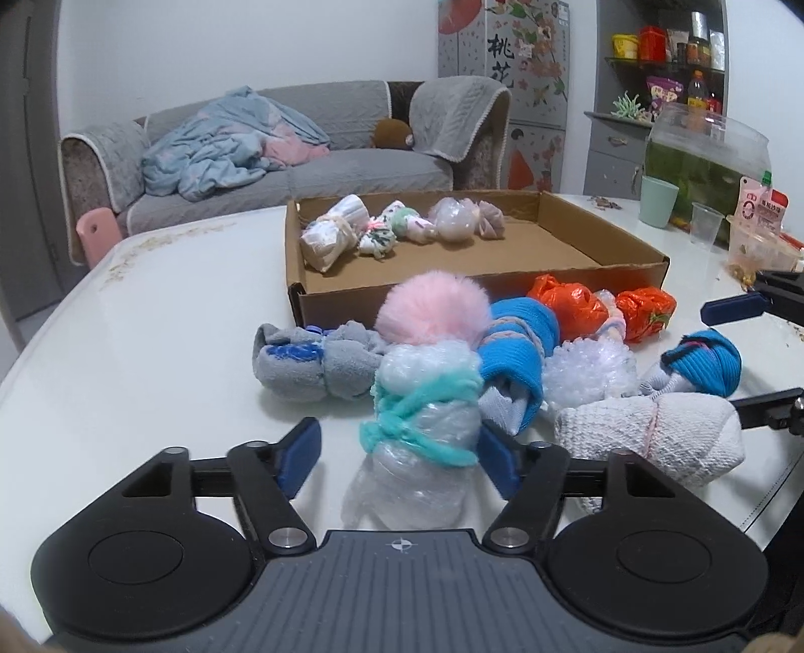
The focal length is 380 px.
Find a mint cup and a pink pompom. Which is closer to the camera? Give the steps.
Mint cup: pixel (659, 201), depth ≈ 51.4 cm
Pink pompom: pixel (435, 307), depth ≈ 19.1 cm
Depths: 19.1 < 51.4
Closer: pink pompom
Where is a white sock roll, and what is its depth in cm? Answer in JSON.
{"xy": [648, 437], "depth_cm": 13.5}
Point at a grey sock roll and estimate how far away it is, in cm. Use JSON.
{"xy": [312, 362], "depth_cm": 19.0}
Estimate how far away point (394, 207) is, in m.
0.397
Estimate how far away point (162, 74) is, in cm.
113.5
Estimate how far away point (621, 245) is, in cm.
32.8
